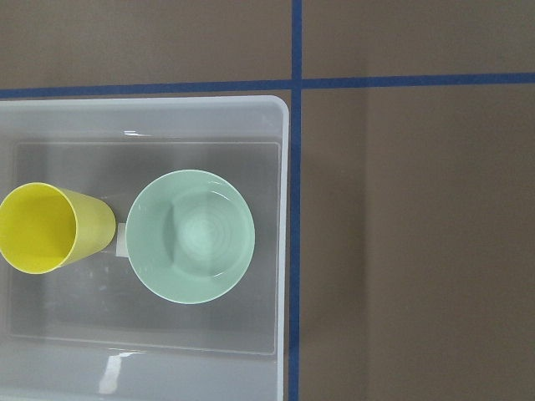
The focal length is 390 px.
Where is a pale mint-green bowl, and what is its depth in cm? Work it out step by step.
Pixel: (190, 225)
Endpoints: (190, 170), (190, 303)
Span in the image = 303 - 170 = 133 px
Actual span: about 12.2 cm
Distance from the camera = focal length * actual span / span in the image = 390 * 12.2 / 133 = 35.8 cm
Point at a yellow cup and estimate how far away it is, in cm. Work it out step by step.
Pixel: (53, 225)
Endpoints: (57, 187), (57, 267)
Span in the image = 267 - 187 = 80 px
Actual span: about 6.9 cm
Distance from the camera = focal length * actual span / span in the image = 390 * 6.9 / 80 = 33.6 cm
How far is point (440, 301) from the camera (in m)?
0.37
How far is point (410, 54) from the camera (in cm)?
37.3
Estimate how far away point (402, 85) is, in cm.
37.3
